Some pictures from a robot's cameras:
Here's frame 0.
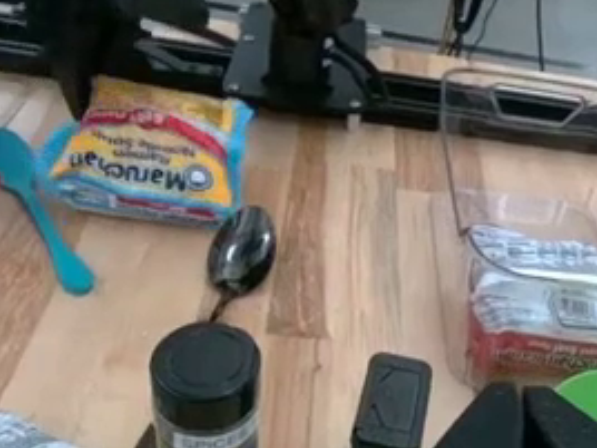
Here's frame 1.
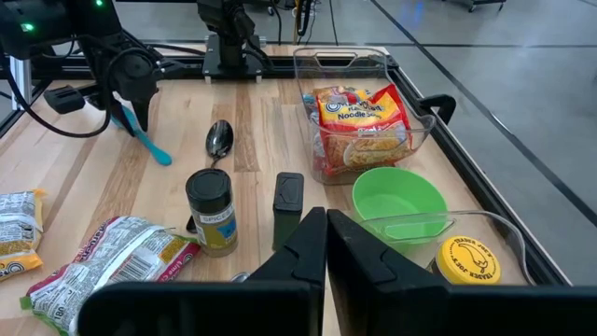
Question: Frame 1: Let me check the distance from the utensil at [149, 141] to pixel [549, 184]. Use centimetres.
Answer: 218.1

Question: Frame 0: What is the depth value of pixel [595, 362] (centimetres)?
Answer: 42.4

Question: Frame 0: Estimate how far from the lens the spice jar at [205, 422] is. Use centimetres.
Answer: 30.4

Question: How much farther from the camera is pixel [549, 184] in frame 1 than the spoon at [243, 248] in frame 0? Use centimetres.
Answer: 129.1

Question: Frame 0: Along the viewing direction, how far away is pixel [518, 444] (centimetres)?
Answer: 7.7

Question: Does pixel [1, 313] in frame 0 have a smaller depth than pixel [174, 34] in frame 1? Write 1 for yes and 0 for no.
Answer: 1

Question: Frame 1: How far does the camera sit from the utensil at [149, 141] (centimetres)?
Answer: 49.3

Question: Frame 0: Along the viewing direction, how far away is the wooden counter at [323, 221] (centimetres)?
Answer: 57.1

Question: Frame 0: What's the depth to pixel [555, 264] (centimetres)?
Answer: 46.4

